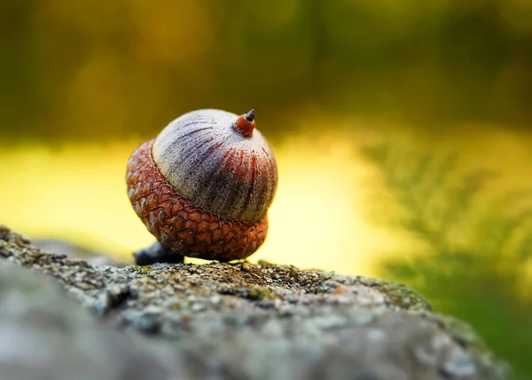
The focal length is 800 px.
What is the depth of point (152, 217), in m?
0.098
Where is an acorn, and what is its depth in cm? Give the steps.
Pixel: (204, 187)
Endpoints: (163, 260), (250, 111)
Span in the image = sqrt((250 - 163)**2 + (260 - 111)**2) = 173 px
Real span ~ 2.1 cm
Distance from the camera = focal length * real span / span in the image = 800 * 2.1 / 173 = 9.7 cm
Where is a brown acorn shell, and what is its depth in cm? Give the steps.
Pixel: (187, 216)
Endpoints: (127, 177), (247, 255)
Span in the image = sqrt((247 - 127)**2 + (255 - 177)**2) = 143 px
Real span ~ 1.8 cm
Distance from the camera = focal length * real span / span in the image = 800 * 1.8 / 143 = 10.1 cm
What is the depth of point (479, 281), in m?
0.093
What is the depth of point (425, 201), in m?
0.101
